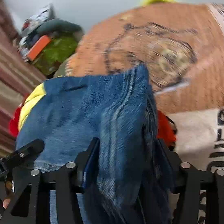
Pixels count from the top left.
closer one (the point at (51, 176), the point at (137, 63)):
The point at (51, 176).
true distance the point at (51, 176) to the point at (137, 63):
26.5 cm.
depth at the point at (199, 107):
15.6 cm.
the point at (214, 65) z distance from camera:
14.6 cm.
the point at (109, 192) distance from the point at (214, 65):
22.8 cm.
